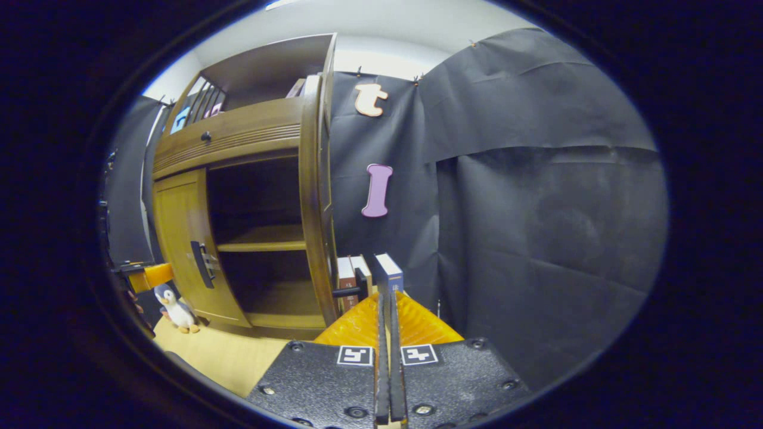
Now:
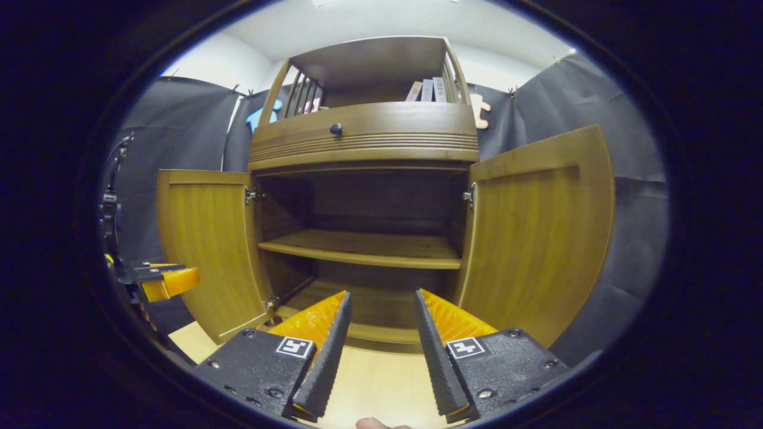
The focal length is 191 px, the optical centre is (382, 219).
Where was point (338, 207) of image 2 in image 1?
[228, 205]
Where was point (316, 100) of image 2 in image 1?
[218, 105]
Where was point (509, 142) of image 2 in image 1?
[405, 127]
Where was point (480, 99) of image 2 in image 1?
[377, 89]
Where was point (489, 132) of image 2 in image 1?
[382, 119]
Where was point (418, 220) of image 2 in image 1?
[296, 209]
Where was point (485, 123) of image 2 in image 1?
[379, 110]
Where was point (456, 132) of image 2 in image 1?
[297, 121]
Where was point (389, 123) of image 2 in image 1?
[246, 124]
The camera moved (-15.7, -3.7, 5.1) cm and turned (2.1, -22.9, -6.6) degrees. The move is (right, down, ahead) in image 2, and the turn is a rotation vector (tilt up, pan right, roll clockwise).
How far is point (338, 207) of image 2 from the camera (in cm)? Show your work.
In image 1: (228, 205)
Lens distortion: too large to triangulate
Estimated depth ≈ 69.7 cm
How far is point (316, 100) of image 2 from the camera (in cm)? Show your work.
In image 1: (218, 105)
Lens distortion: too large to triangulate
Estimated depth ≈ 71.7 cm
